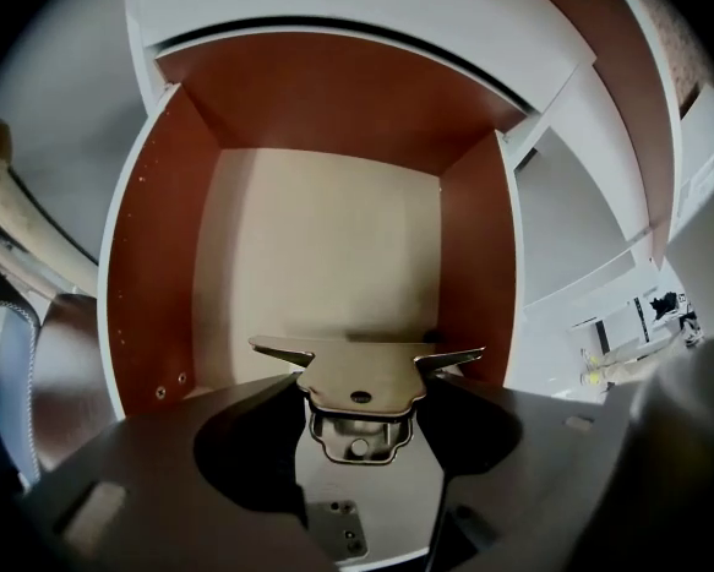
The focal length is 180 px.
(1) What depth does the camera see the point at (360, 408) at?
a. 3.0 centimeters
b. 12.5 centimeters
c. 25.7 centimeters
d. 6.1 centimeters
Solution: d
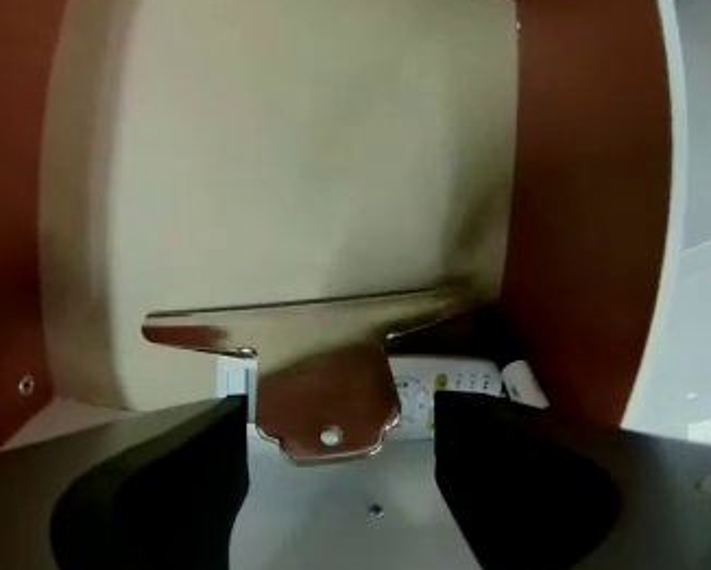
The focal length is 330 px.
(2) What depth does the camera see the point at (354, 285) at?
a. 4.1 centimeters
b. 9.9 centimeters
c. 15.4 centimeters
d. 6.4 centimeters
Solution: c
